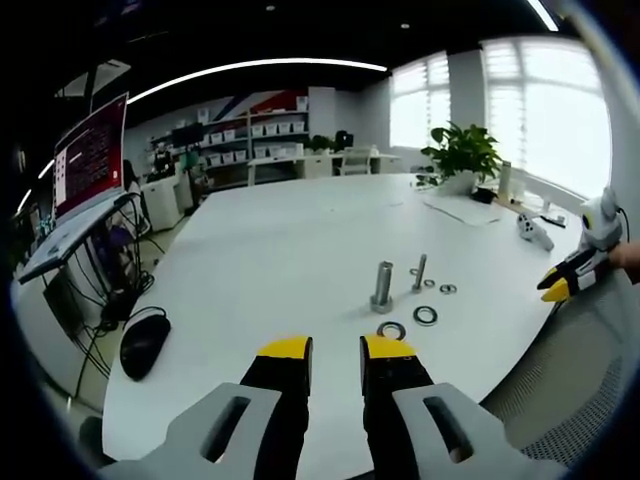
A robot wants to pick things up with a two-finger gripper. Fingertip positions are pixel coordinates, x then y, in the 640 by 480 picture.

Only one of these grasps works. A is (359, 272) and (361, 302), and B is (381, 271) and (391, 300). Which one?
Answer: B

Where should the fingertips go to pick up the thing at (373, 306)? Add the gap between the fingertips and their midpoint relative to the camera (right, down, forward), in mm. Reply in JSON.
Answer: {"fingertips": [[360, 286], [403, 281]], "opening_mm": 58, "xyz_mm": [65, 52, 261]}

